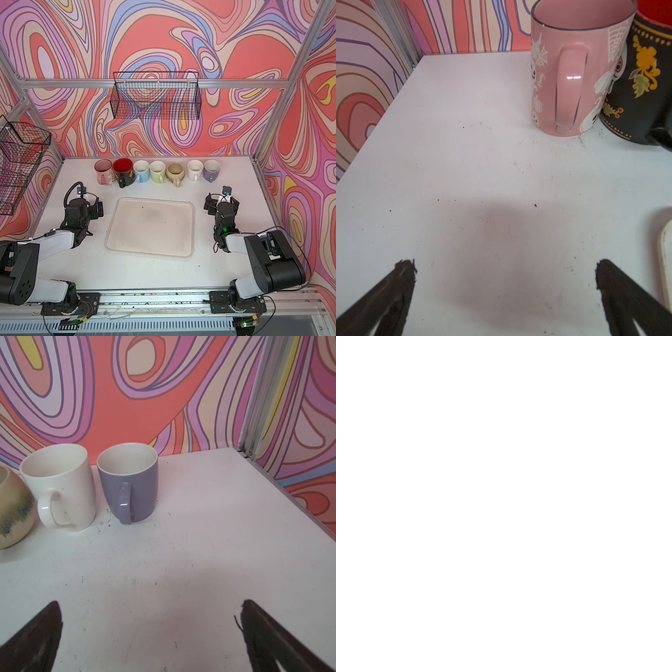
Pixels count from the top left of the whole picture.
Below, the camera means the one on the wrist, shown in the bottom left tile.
Question: Distance and direction, both horizontal and vertical, from the gripper's aim to the white mug at pixel [62, 487]? A rough figure will do.
Answer: 10 centimetres left; 0 centimetres up

Question: Distance and direction, both horizontal and vertical, from the gripper's aim to the lavender mug at pixel [128, 484]? A rough figure will do.
Answer: 2 centimetres left; 0 centimetres up

Question: Tell me the distance from the viewpoint to the white mug at pixel [62, 487]. A rough figure will do.
Answer: 22 centimetres

Question: What's the approach distance from the fingertips to the lavender mug at pixel [128, 484]? A rough figure will do.
Answer: 16 centimetres

